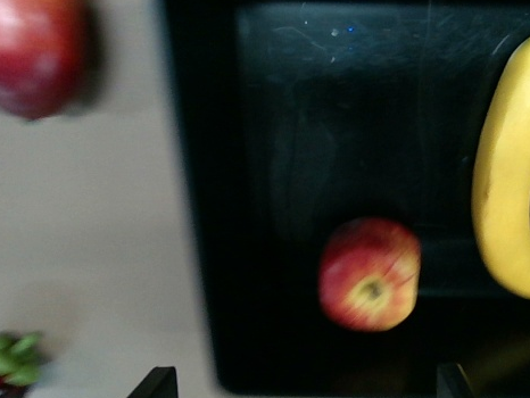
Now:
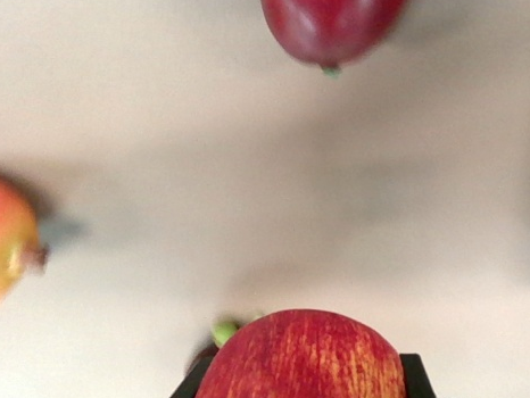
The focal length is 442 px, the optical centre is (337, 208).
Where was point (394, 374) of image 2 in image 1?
moved
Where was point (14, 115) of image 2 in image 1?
out of view
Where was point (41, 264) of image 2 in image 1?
out of view
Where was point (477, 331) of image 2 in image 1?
hidden
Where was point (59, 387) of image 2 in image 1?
out of view
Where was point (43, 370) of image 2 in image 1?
out of view
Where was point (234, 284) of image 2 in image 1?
[10, 300]
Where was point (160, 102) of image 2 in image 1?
out of view
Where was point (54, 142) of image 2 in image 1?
out of view
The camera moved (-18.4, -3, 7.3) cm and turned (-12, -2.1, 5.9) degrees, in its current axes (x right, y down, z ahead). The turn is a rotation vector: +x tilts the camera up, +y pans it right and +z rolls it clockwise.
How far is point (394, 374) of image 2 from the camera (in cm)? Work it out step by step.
Match in image 1: it moved, so can't triangulate
Depth ≈ 13.1 cm
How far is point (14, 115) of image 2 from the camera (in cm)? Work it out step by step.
Match in image 1: out of view, so can't triangulate
Depth ≈ 24.0 cm
